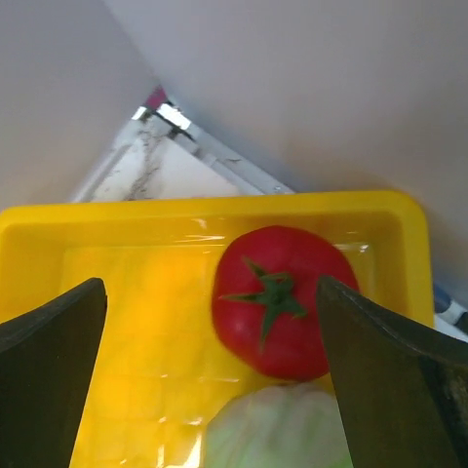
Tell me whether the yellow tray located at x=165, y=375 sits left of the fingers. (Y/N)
Y.
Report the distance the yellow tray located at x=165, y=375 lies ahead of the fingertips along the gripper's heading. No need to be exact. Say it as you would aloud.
One centimetre.
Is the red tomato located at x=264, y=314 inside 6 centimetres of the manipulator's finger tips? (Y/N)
Y.
